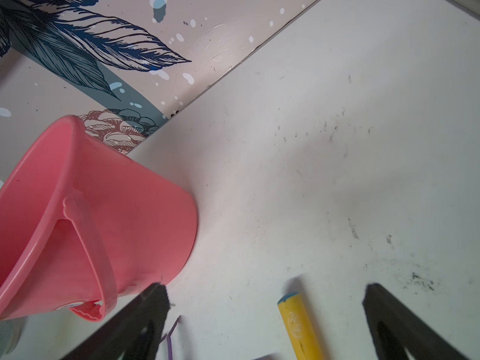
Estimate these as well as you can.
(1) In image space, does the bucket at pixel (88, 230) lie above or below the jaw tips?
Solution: above
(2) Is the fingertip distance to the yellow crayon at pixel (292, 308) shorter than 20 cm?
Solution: yes
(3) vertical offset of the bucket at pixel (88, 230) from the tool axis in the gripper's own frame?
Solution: 2.4 cm down
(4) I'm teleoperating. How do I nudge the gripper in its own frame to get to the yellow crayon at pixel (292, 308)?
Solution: 2.5 cm right; 10.8 cm down; 6.2 cm forward
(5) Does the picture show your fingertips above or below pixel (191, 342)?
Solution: above
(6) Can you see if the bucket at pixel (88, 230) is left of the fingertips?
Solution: yes
